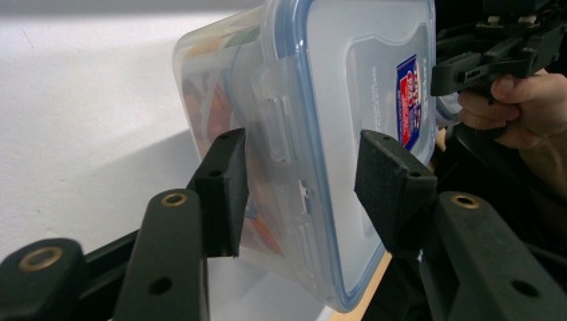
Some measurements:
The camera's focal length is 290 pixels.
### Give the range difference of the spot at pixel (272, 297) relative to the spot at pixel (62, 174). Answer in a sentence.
Along the optical axis, the spot at pixel (272, 297) is offset behind the spot at pixel (62, 174) by 3.1 centimetres.

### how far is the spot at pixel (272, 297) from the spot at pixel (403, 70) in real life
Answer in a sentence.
The straight-line distance between the spot at pixel (403, 70) and the spot at pixel (272, 297) is 16.3 centimetres.

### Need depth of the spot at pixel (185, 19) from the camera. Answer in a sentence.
The spot at pixel (185, 19) appears at a camera distance of 21.5 centimetres.

